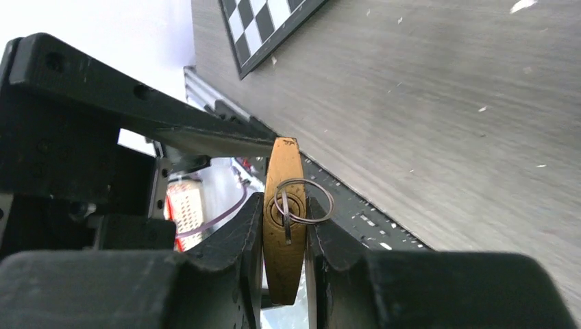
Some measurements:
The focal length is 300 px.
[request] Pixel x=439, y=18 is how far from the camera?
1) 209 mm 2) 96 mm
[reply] 1)
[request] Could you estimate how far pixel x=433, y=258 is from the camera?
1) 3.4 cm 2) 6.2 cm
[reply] 1)
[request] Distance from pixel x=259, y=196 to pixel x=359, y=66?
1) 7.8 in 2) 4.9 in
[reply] 1)
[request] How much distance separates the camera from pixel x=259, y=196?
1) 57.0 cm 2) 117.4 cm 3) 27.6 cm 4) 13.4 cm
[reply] 4)
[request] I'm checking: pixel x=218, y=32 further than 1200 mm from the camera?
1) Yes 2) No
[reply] 2)
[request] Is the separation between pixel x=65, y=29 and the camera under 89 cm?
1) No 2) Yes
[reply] 2)
